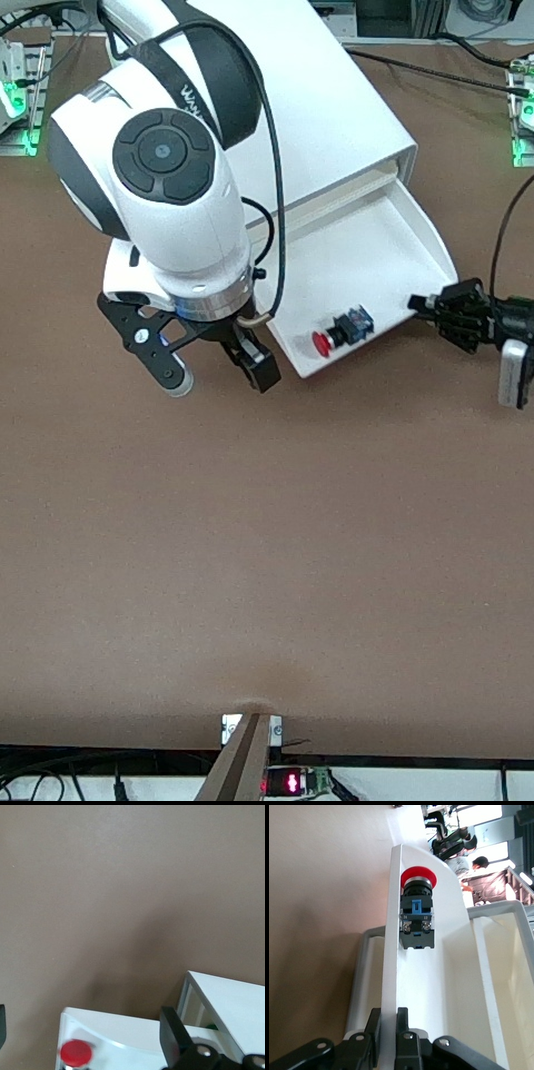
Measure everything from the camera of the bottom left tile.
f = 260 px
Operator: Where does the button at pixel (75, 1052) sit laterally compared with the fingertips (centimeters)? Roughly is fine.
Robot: Left: 2 cm
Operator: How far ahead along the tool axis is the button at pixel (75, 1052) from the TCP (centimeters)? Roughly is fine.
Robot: Approximately 12 cm
